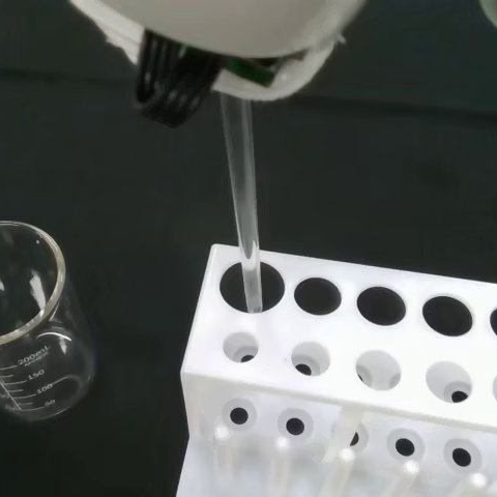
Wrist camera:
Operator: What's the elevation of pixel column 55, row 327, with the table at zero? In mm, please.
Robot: about 79mm
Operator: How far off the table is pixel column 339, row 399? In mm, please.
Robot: about 88mm
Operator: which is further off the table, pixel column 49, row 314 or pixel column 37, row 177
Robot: pixel column 49, row 314
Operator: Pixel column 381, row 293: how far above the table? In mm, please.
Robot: about 79mm
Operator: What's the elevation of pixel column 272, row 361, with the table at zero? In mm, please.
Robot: about 88mm
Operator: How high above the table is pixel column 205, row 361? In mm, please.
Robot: about 88mm
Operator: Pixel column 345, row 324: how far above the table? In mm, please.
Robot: about 88mm
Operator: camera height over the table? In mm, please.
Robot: about 338mm
